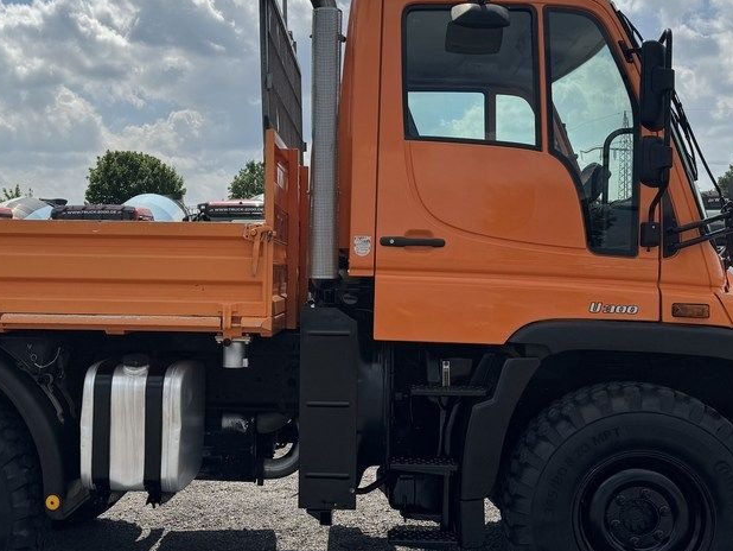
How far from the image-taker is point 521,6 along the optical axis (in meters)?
4.37

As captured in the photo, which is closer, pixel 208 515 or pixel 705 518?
pixel 705 518

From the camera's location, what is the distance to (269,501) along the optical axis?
6576 millimetres

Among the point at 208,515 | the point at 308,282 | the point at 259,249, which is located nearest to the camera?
the point at 259,249

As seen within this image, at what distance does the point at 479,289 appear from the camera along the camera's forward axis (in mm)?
4295

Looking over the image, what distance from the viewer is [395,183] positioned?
14.1 ft

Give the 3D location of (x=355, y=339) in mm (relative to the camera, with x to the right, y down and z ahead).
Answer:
(-57, 294, 4291)

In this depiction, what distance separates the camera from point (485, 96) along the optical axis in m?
4.34

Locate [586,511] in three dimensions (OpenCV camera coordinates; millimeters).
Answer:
(1006, 1082, 4328)

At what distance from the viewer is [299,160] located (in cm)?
516

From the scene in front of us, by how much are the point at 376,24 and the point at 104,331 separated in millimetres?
1928

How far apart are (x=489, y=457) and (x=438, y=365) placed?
49cm

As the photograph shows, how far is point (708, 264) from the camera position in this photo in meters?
4.40

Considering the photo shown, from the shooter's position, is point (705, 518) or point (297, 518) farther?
point (297, 518)

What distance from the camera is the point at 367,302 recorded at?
4.51 meters

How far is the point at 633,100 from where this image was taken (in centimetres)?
436

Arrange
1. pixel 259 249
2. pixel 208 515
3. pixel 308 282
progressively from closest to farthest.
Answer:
pixel 259 249
pixel 308 282
pixel 208 515

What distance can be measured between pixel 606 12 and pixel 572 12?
171 mm

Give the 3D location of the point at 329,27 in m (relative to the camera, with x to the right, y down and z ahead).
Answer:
(-0.18, -1.17, 4.32)

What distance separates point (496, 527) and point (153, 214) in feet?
13.3

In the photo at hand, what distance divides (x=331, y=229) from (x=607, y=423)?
153cm

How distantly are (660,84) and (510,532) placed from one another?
2.10 meters
